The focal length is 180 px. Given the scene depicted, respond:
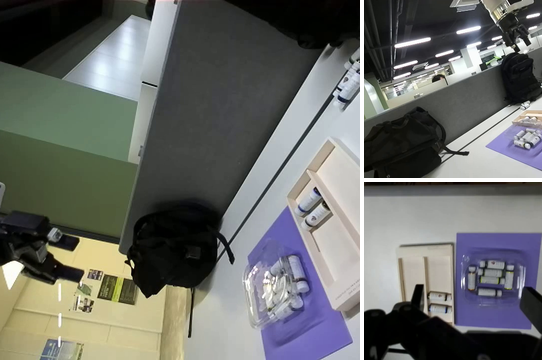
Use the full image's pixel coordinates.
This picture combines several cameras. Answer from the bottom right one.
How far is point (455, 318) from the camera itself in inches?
25.45

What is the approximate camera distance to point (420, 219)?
58.5 centimetres

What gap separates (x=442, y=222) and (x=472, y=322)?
14.22 inches

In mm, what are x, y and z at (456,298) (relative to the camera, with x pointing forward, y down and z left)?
(629, 96, -12)

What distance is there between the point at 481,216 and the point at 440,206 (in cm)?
13.1

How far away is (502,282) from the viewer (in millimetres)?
580

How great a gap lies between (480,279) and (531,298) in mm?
436

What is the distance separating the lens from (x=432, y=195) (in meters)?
0.570

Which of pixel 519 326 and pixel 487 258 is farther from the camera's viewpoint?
pixel 519 326

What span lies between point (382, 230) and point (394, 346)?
17.14 inches

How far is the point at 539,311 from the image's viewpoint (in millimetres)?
135

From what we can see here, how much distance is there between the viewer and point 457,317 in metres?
0.646

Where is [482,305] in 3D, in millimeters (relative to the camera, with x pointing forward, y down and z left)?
(626, 117, -100)

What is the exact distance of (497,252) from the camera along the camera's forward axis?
593 mm

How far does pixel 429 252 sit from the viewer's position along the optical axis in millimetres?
576

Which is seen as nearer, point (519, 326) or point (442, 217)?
point (442, 217)
